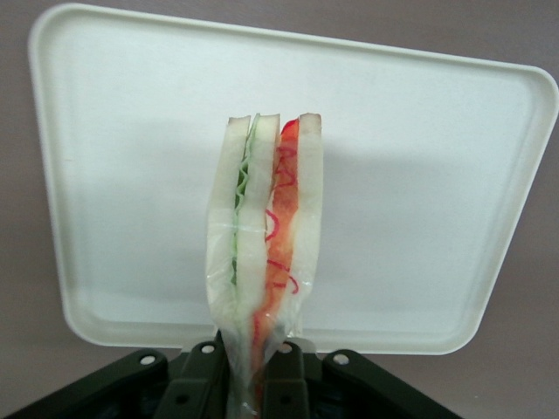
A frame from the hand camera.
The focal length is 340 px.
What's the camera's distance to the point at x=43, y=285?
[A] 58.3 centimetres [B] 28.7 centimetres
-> [B]
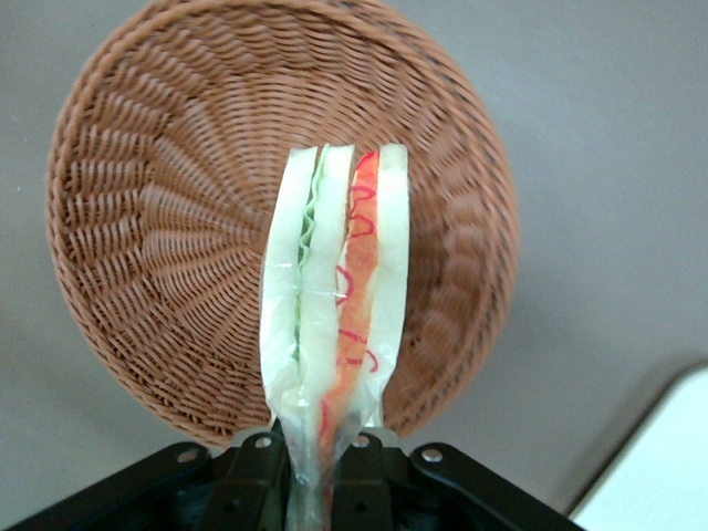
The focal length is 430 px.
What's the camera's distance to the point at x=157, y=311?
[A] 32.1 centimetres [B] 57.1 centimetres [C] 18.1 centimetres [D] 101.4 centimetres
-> [A]
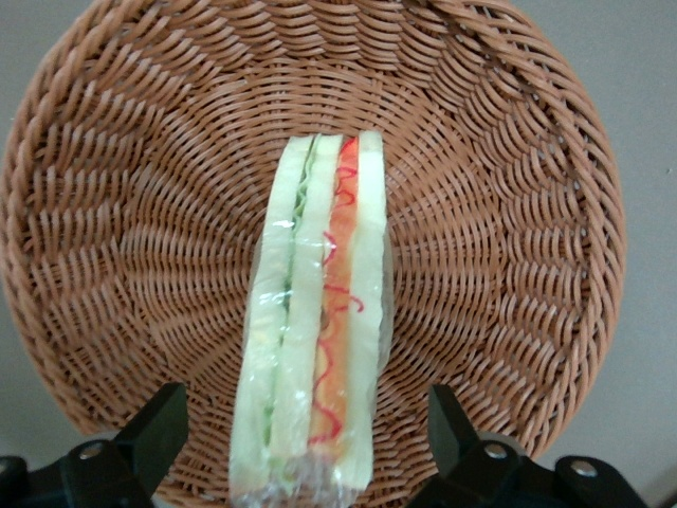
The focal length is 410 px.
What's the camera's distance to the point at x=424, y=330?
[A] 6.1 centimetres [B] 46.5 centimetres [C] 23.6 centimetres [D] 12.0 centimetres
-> [C]
